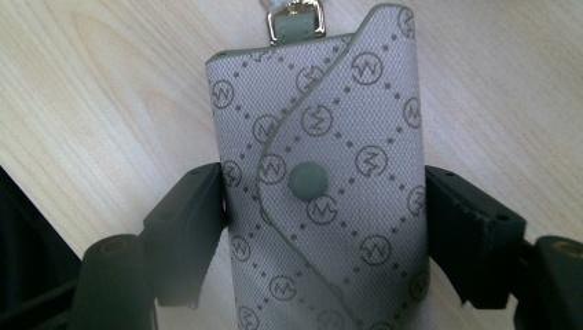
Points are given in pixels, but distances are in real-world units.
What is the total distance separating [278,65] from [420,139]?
0.148 feet

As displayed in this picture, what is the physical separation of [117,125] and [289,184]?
0.265 feet

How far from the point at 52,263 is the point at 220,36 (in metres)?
0.17

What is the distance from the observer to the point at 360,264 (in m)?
0.08

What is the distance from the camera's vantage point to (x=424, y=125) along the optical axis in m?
0.10

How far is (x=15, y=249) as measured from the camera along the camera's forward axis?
0.18 metres

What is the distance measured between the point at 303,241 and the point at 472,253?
0.134 ft

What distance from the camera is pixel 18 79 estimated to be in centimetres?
12.3

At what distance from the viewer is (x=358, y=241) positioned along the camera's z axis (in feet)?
0.27

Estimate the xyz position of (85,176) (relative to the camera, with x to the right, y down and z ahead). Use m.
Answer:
(-0.085, 0.005, 0.123)

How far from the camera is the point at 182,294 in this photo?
0.07m

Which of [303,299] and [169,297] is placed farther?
[303,299]

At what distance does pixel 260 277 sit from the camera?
94mm

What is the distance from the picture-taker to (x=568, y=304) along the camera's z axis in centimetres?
4.8

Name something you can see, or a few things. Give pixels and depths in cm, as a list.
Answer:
- metal clasp (322, 19): 9.9 cm
- patterned pouch (323, 186): 8.1 cm

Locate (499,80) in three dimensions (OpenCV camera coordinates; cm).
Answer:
(6.8, -2.8, 9.6)

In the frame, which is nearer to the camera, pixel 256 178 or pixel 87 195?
pixel 256 178

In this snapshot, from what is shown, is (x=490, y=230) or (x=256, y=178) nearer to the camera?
(x=490, y=230)
